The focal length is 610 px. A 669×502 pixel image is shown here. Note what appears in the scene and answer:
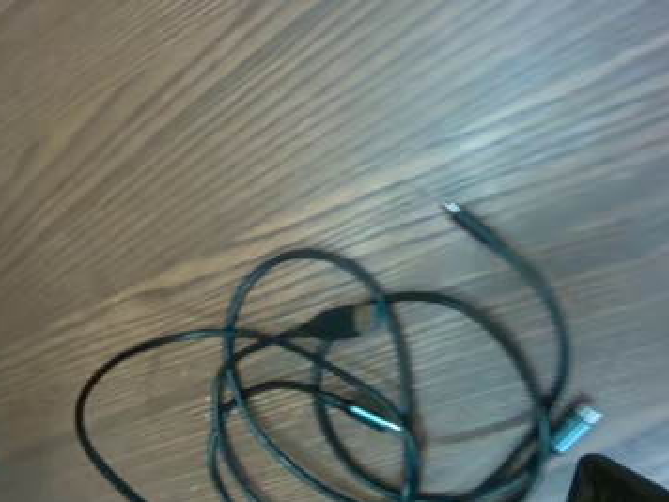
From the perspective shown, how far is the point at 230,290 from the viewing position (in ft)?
1.20

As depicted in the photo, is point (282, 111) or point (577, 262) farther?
point (282, 111)

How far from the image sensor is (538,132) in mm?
313

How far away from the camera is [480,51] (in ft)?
1.04

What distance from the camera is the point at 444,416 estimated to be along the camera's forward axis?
337 millimetres

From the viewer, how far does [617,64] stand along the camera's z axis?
0.30 meters

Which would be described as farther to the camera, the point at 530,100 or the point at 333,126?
the point at 333,126

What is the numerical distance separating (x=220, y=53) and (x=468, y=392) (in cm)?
23.7

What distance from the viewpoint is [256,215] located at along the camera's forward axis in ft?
1.17

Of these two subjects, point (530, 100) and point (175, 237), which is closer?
point (530, 100)

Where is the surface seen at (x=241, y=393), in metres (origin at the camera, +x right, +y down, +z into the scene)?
(-0.057, 0.086, 0.362)

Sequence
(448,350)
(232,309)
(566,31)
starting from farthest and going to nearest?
(232,309), (448,350), (566,31)

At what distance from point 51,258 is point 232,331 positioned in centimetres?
14.6

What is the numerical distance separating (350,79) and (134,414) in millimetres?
252

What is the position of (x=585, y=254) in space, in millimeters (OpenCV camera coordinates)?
(122, 2, 312)

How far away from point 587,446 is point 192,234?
24.6cm

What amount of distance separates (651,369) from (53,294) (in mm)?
359

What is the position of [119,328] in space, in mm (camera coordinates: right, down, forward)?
(-142, 51, 389)

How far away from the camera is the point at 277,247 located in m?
0.35

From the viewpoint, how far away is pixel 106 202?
1.260ft

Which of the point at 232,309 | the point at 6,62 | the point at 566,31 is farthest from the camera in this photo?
the point at 6,62

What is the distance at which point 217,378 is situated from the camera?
363mm

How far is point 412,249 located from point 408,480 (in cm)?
12.2
